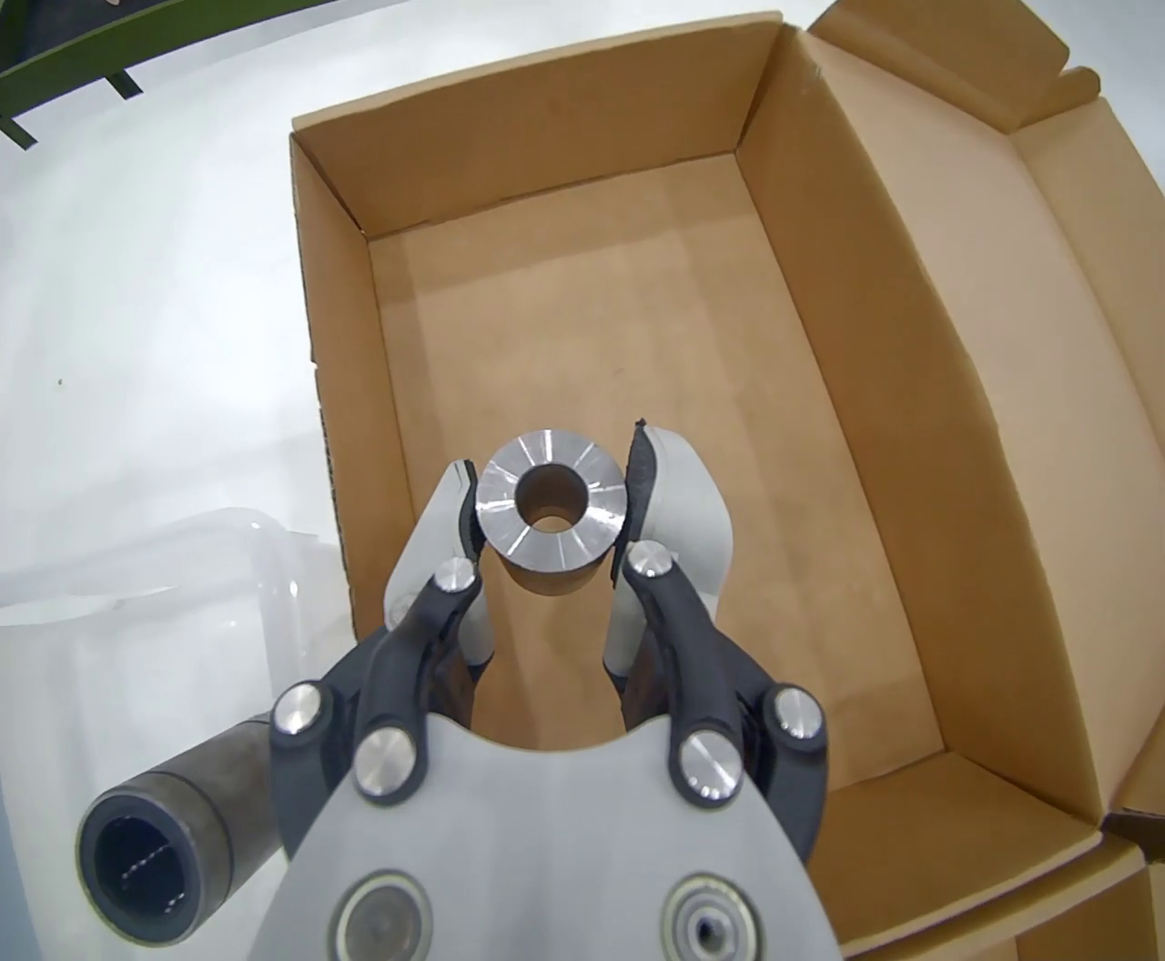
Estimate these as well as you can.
Query: Jaw opening for the metal bushing (centimeters)? No need to be exact. Say it as you would aloud.
Result: Four centimetres.
Query: How far does the camera sit from the metal bushing (centimeters)? No need to be exact. Say it as you would aloud.
Result: Eleven centimetres.
